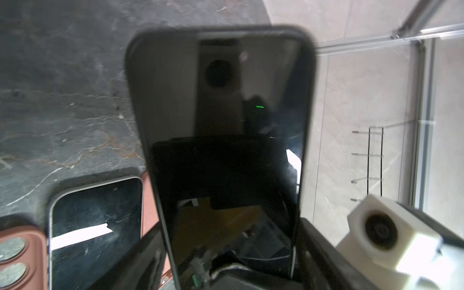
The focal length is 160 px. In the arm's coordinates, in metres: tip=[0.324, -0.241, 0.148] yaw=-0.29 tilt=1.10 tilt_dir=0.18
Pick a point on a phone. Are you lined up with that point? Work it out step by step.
Phone: at (95, 213)
Going straight down, the gripper lands at: (114, 190)
Offset right in the picture ≈ -0.014 m
Offset up in the picture ≈ -0.015 m
Picture right, in the arm's axes = (cos(yaw), sin(yaw)) = (cos(-0.29), sin(-0.29)) = (0.958, -0.286)
Picture up, in the arm's axes = (-sin(yaw), cos(yaw)) = (0.286, 0.958)
Move = offset right × picture right + offset up × picture up = -0.014 × (0.958, -0.286) + (-0.015) × (0.286, 0.958) = (-0.018, -0.010) m
Goal = tip + move = (0.324, -0.241) + (-0.018, -0.010) = (0.306, -0.251) m
Length of the move = √((-0.018)² + (-0.010)²) = 0.021 m
Lined up (within 0.02 m)? 0.021 ≥ 0.02, so no
